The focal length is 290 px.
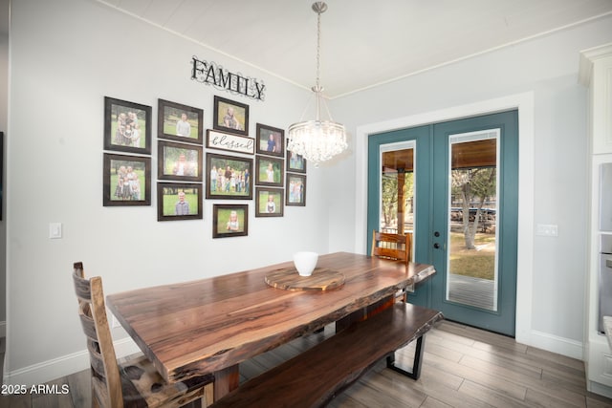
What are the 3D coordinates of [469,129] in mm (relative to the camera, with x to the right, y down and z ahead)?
(1740, -791, 3035)

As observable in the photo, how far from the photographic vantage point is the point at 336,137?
2.21 m

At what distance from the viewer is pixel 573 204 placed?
8.00 feet

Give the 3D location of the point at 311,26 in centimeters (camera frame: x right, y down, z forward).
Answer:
(5, -154, 247)

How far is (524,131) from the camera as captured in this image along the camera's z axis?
8.72 ft

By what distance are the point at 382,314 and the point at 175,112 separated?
2518 mm

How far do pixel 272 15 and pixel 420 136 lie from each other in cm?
207

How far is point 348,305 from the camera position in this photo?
4.87ft

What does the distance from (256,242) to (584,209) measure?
3.07m

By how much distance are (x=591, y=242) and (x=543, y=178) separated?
74 cm

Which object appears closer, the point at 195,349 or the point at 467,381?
the point at 195,349

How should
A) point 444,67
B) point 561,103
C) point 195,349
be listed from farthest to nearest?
point 444,67 > point 561,103 > point 195,349

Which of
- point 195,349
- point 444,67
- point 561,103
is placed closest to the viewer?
point 195,349

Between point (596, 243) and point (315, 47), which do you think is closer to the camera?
point (596, 243)

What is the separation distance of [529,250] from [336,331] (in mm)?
1921

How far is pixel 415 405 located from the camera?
1.83m

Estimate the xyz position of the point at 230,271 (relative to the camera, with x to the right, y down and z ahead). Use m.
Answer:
(-0.81, 0.73, 3.09)

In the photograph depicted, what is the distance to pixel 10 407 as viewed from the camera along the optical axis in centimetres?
179

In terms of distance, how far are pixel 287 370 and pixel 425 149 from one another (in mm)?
2803

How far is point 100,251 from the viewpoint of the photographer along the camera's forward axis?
7.45 ft

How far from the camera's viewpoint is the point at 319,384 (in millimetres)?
1396

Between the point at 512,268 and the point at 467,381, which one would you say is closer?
the point at 467,381

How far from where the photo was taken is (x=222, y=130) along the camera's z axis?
2982 millimetres
